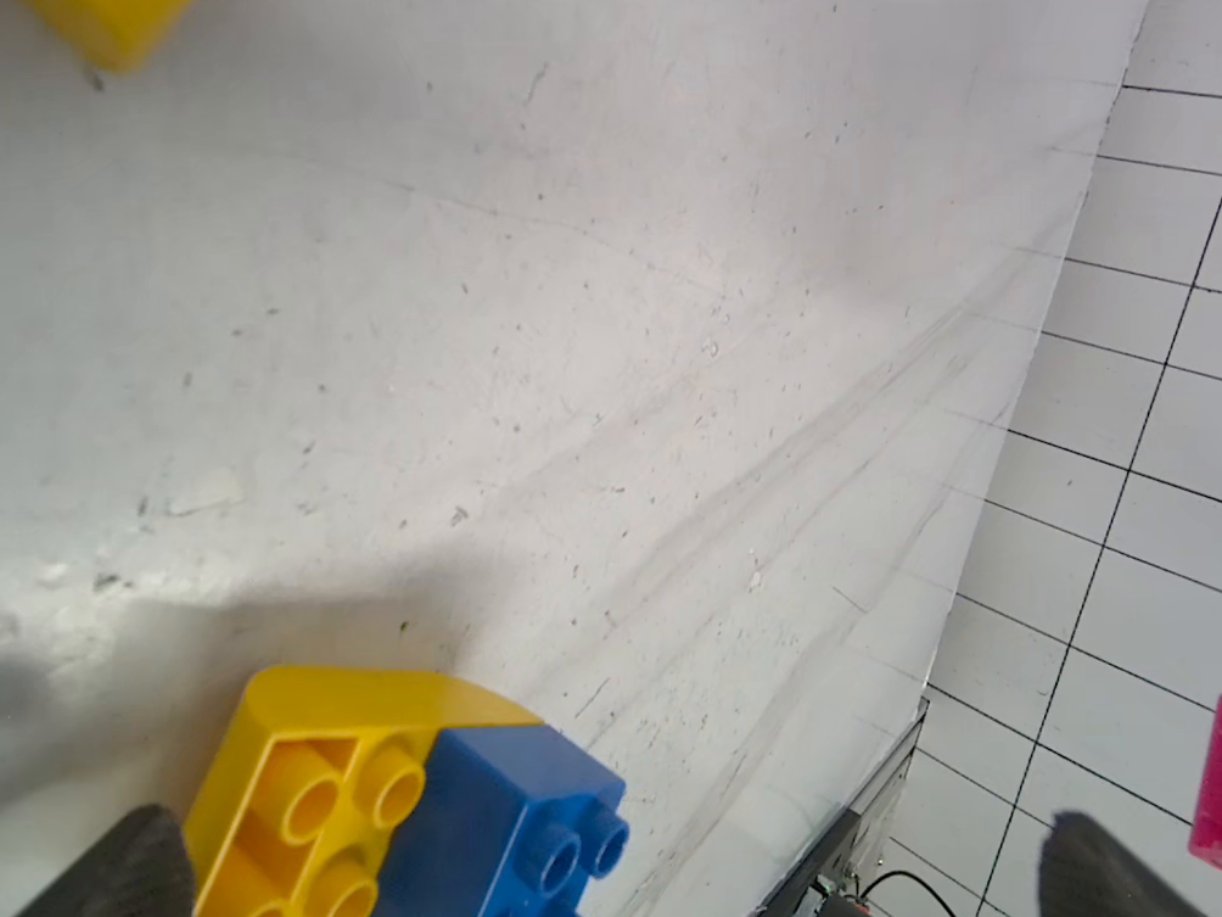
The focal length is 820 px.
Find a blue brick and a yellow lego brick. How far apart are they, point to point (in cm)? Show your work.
Blue brick: pixel (502, 846), depth ≈ 12.1 cm
Yellow lego brick: pixel (315, 781), depth ≈ 11.0 cm
Difference across the image ≈ 2.7 cm
Depth difference = 12.1 - 11.0 = 1.1 cm
Total distance = √(difference across the image² + depth difference²) = √(2.7² + 1.1²) = 2.9 cm
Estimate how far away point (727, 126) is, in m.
0.182
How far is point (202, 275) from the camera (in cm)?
9.7
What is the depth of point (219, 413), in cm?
10.4
